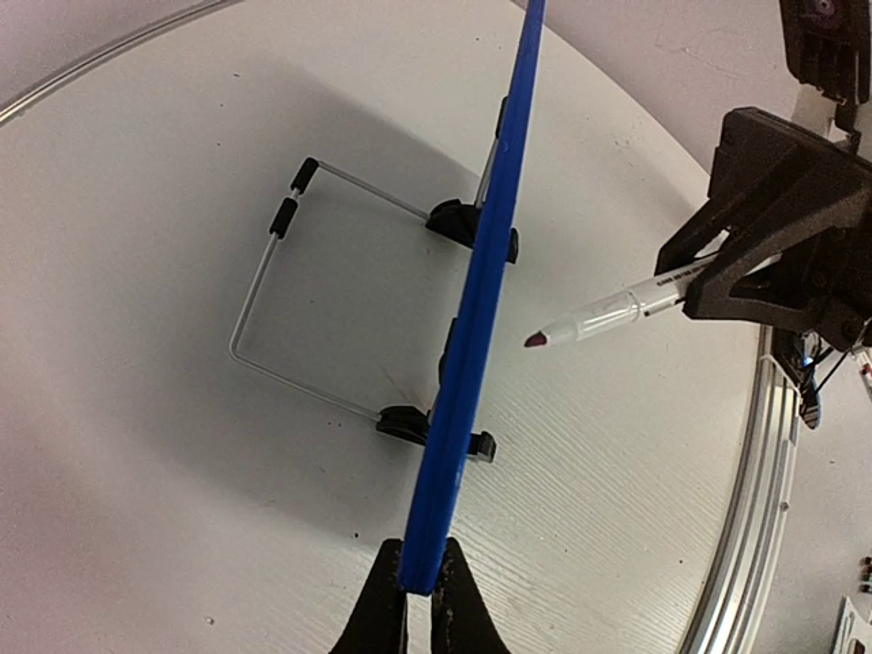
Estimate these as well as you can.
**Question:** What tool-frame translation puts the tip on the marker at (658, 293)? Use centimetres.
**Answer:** 6.7cm to the right, 4.1cm up, 5.1cm forward

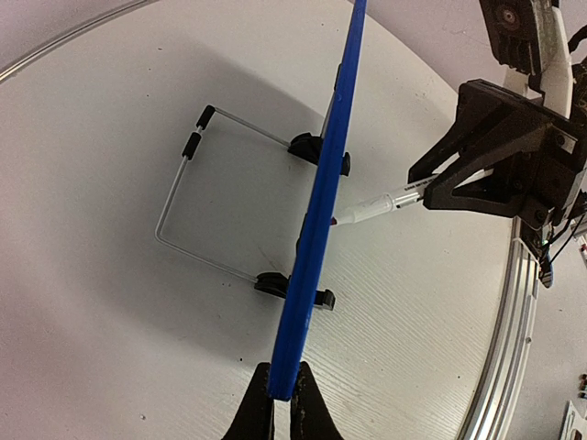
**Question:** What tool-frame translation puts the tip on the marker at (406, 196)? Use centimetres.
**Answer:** 6.0cm to the right, 3.1cm up, 7.7cm forward

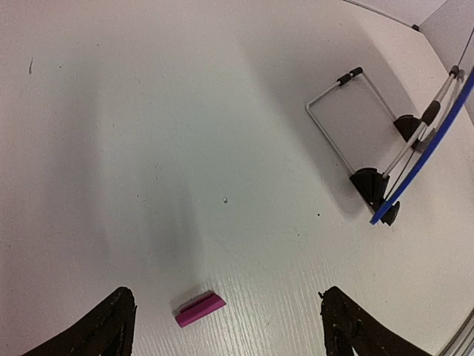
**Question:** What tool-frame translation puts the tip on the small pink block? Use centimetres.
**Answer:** 1.8cm to the left, 8.6cm down, 5.9cm forward

